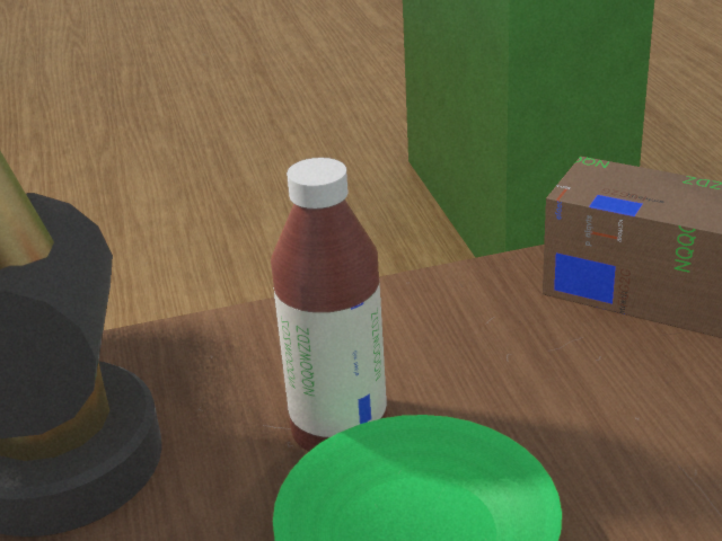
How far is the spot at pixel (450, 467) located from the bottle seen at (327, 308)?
11.5 cm
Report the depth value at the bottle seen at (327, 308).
56.5 cm
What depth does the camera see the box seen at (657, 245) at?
68.2 cm
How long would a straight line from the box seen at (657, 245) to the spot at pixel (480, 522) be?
22.4 cm
